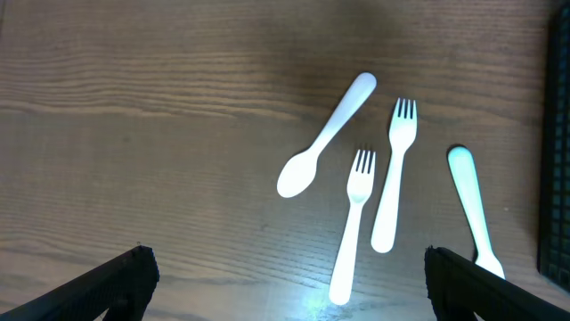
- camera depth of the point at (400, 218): 0.295 meters
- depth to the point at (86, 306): 0.066 meters
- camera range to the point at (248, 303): 0.317 meters
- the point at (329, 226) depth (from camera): 0.308 meters
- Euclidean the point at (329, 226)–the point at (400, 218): 0.072 meters
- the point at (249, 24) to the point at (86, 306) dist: 0.341 meters
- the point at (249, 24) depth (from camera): 0.345 meters
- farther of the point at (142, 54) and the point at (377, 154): the point at (142, 54)
